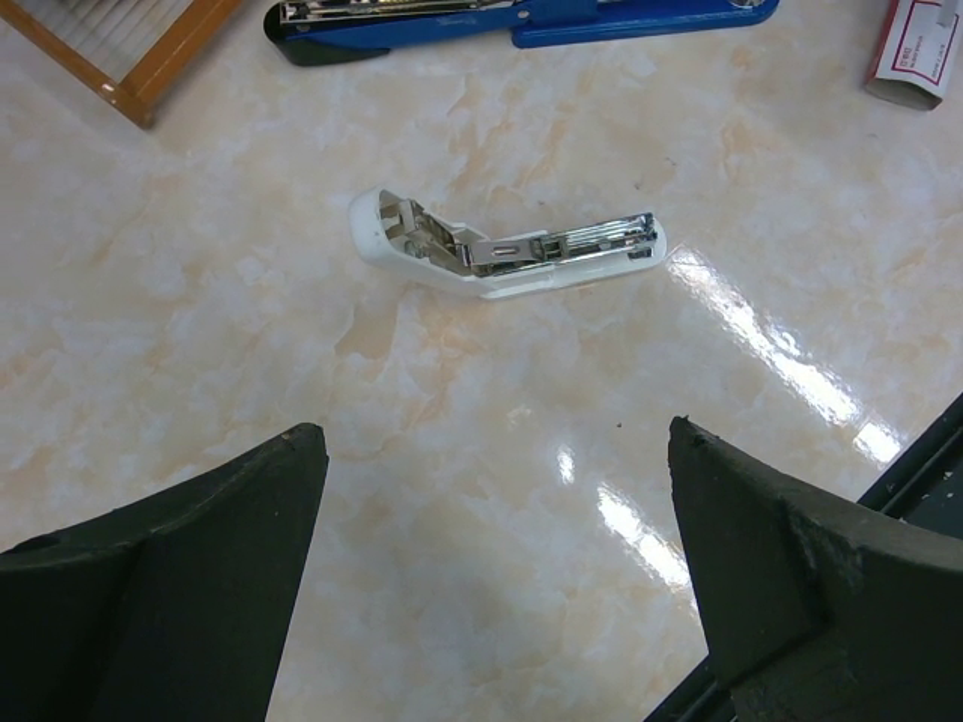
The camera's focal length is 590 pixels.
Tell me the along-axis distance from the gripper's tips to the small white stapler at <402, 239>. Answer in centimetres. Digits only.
9.8

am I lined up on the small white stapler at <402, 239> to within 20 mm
No

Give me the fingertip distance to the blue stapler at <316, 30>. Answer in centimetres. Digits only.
28.4

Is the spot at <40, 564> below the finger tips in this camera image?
Yes

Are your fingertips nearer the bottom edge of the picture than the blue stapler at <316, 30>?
Yes

